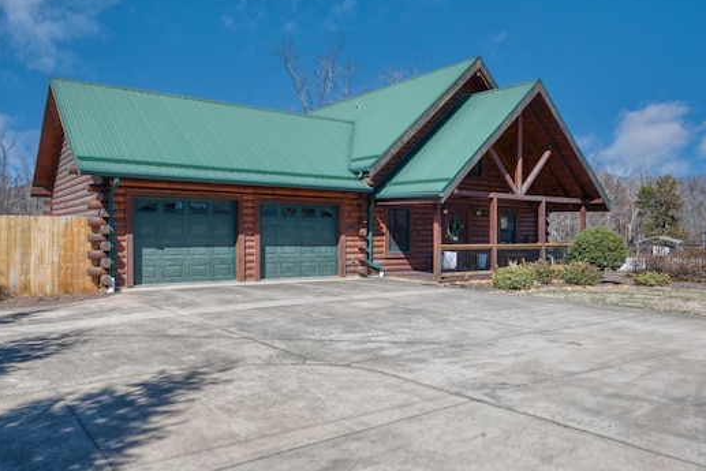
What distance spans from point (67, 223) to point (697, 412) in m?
13.7

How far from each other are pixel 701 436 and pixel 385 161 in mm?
14120

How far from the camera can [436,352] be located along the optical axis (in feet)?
24.4

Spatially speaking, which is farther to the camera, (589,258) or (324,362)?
(589,258)

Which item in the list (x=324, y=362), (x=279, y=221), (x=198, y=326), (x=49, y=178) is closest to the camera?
(x=324, y=362)

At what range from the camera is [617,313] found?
445 inches

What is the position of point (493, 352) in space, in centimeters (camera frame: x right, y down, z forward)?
(191, 160, 747)

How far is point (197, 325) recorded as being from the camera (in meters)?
9.31

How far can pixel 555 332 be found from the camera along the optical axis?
9.04 metres

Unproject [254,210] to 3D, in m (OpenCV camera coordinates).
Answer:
(-2.98, -0.74, 16.54)

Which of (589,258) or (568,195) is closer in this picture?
(589,258)

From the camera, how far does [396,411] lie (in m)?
5.03

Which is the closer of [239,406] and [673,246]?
[239,406]

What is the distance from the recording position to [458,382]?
19.5 feet

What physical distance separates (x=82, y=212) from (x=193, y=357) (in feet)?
35.4

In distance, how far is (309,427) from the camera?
4.60 metres

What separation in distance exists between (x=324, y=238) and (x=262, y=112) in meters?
5.60

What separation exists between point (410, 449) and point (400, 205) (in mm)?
16044

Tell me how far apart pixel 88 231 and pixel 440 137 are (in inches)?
448

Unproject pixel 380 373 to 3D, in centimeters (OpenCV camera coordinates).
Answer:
(31, 160, 636)

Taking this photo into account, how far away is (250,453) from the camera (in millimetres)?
4071

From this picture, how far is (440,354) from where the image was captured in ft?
24.1

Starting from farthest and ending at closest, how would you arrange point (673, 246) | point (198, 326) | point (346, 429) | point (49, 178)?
point (673, 246) > point (49, 178) > point (198, 326) > point (346, 429)
